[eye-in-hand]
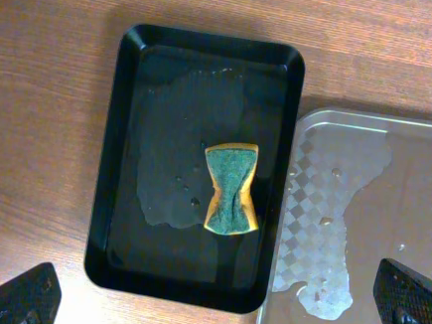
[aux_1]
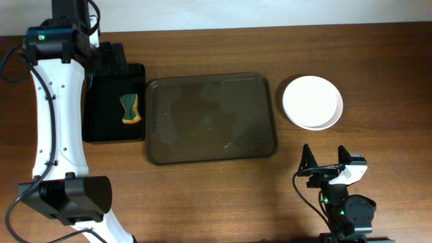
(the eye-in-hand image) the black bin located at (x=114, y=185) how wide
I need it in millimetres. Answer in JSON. {"value_mm": 192}
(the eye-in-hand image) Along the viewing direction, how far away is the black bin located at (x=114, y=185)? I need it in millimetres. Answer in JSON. {"value_mm": 357}
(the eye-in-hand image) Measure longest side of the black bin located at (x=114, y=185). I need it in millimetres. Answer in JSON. {"value_mm": 278}
